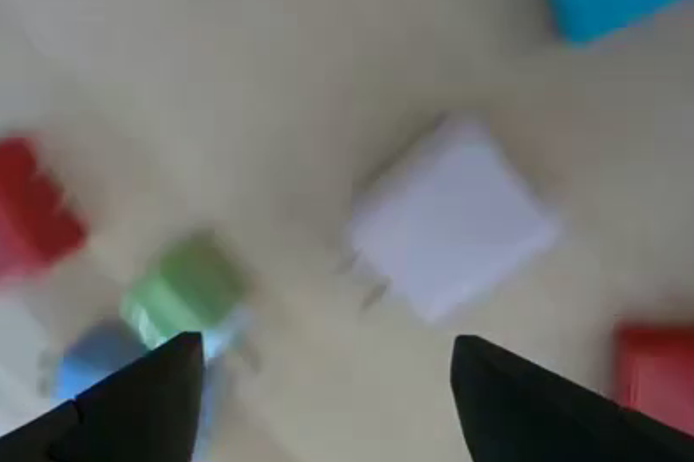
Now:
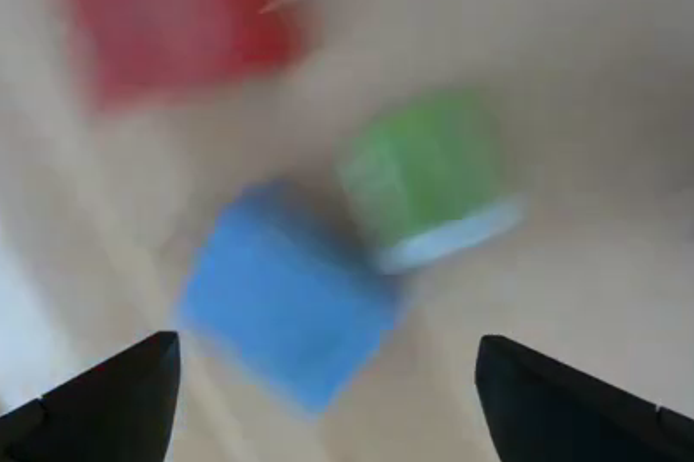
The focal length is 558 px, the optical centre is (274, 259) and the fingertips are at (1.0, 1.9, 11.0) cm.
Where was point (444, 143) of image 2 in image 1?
[195, 274]
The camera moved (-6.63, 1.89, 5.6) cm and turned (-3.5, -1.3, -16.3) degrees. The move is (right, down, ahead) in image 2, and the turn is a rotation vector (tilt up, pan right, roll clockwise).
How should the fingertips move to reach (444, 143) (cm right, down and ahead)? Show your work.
Match in image 1: (195, 274)
Lens distortion: small
Corrected for the turn = (195, 274) rotated by (3.5, 1.3, 16.3) degrees = (211, 219)
Parallax in x = 211 - 444 = -233 px
Pixels from centre = 211 - 274 = -63 px
Depth = (focal length × move right - pixels from centre × move ahead) / parallax = (558 × (-6.63) - (-63) × 5.6) / (-233) = (-3699.54 - (-352.8)) / (-233) = -3346.74 / (-233) = 14.4 cm
Right of the camera = (x - centre x) × depth / focal length = (444 - 274) × 14.4 / 558 = 4.4 cm
Down from the camera = (y - centre y) × depth / focal length = (143 - 259) × 14.4 / 558 = -3.0 cm
Offset = (right, down, depth) - fingertips = (4.4, -3.0, 14.4) - (1.0, 1.9, 11.0) = (3.4, -4.9, 3.4) cm
Between the fingers? no
